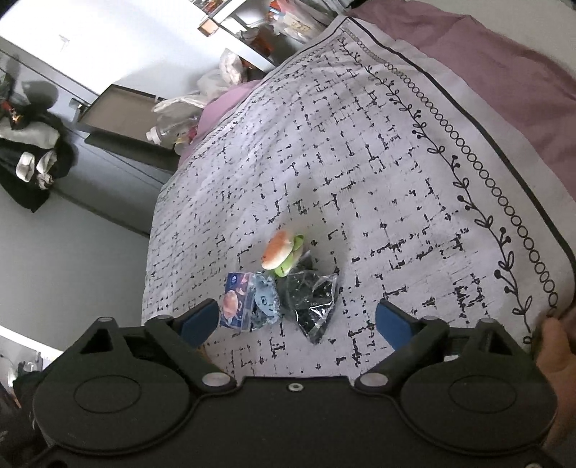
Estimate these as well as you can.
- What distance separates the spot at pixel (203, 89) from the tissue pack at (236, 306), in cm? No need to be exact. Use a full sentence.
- The segment joining the spot at pixel (203, 89) and the tissue pack at (236, 306) has a length of 79 cm.
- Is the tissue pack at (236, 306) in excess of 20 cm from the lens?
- yes
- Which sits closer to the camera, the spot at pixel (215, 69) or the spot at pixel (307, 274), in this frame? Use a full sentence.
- Depth-wise, of the spot at pixel (215, 69) and the spot at pixel (307, 274), the nearer is the spot at pixel (307, 274).
